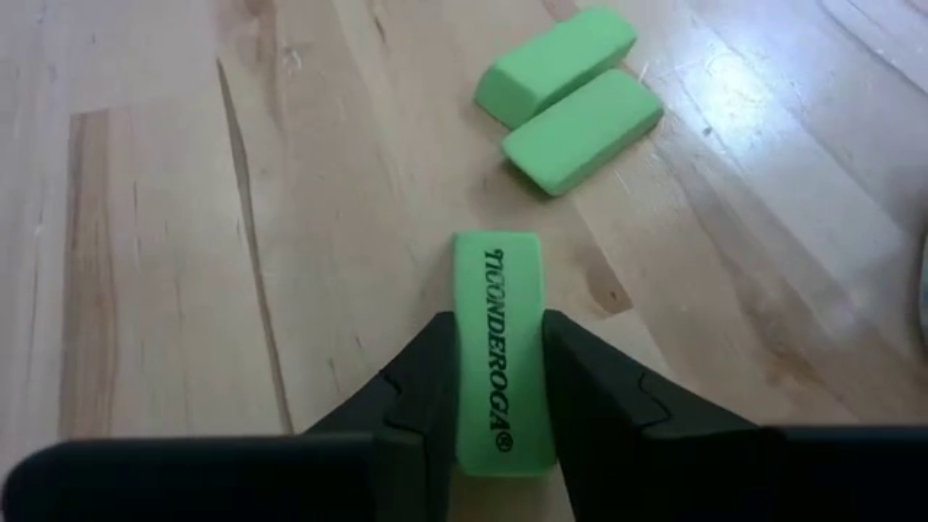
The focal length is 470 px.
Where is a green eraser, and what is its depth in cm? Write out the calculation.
Position in the image: (499, 348)
Edges: (502, 232), (506, 475)
Size in pixels = √((506 - 502)² + (475 - 232)²) = 243 px
Real size ≈ 5.3 cm
Distance = focal length × real size / size in pixels = 470 × 5.3 / 243 = 10.3 cm
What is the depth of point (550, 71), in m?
0.141
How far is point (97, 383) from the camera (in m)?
0.099
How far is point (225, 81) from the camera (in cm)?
14.7
